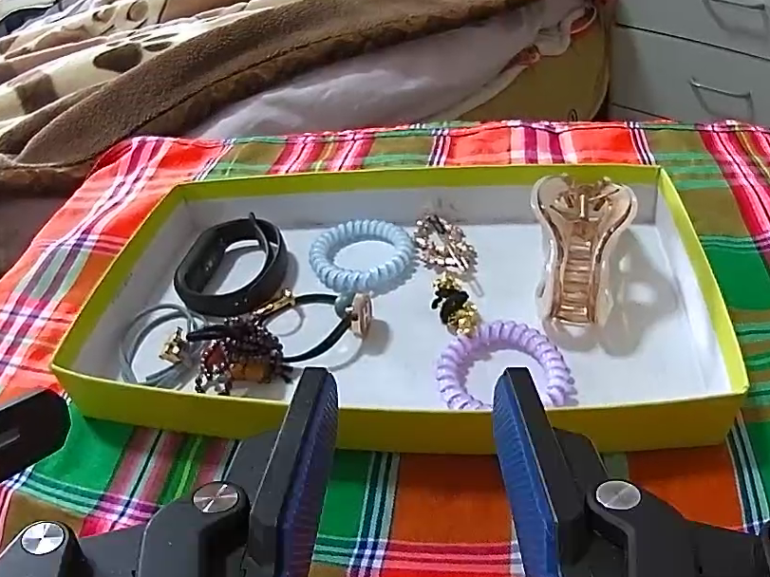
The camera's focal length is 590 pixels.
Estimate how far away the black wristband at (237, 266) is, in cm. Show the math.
Physical size ~ 6.0 cm
Endpoints: (174, 288), (286, 250)
Size in pixels = sqrt((286 - 174)**2 + (288 - 250)**2) = 118 px
Distance = focal length * physical size / size in pixels = 590 * 6.0 / 118 = 30.0 cm
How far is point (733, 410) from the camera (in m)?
0.17
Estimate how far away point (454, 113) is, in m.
0.72
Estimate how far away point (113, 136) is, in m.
0.52
